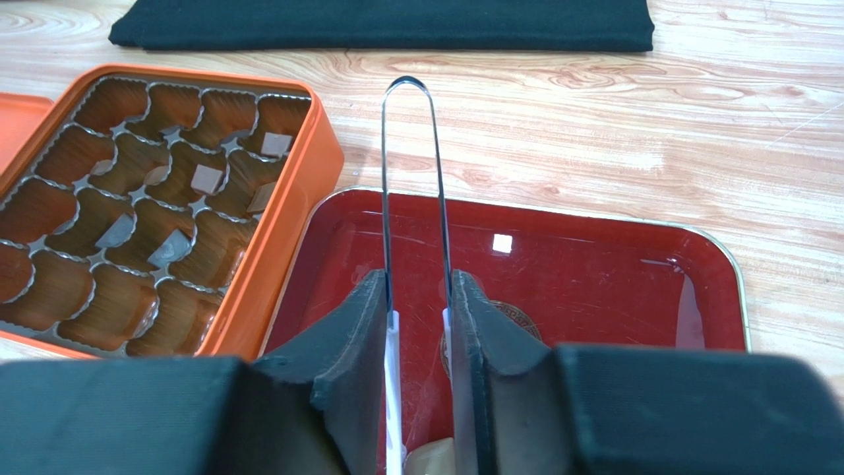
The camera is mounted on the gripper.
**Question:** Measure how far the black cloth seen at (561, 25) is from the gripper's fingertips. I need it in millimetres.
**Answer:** 276 mm

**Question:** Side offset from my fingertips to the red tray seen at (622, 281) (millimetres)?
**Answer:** right by 118 mm

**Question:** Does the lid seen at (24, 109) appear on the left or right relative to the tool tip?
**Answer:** left

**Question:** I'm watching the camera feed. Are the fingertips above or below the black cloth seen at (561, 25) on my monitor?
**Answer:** below

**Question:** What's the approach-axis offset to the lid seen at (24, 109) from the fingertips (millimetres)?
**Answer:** 236 mm

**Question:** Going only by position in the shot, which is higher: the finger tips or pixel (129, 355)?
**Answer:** the finger tips

